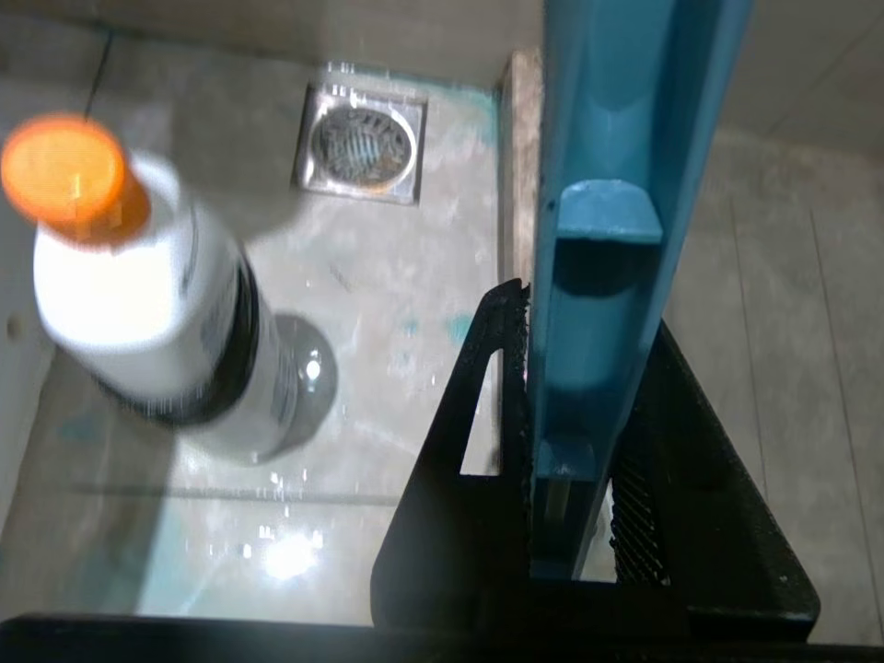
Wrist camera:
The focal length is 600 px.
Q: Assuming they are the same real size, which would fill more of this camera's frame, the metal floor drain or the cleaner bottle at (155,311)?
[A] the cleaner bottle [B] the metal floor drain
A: A
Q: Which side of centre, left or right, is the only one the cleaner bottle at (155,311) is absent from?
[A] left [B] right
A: B
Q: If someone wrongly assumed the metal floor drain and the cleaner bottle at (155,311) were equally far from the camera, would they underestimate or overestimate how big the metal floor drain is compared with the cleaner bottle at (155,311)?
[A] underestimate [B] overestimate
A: A
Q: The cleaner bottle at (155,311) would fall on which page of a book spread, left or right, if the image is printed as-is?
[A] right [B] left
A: B
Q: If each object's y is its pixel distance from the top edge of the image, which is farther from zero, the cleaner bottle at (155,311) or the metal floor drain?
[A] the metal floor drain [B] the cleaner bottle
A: B
